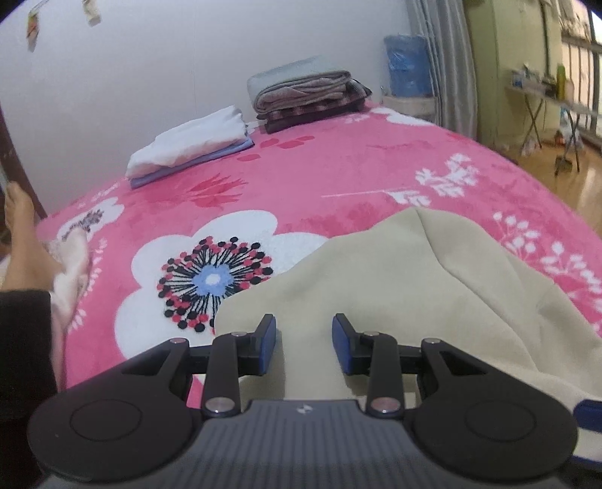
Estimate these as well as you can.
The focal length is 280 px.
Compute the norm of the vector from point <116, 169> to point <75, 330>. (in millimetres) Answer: Around 1492 millimetres.
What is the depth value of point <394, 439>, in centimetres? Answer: Around 4.8 centimetres.
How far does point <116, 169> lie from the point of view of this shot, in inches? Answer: Around 52.4 inches.
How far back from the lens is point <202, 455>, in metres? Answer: Around 0.043 metres.
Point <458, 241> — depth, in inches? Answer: Around 6.7 inches.
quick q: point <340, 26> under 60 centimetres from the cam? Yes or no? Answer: No.
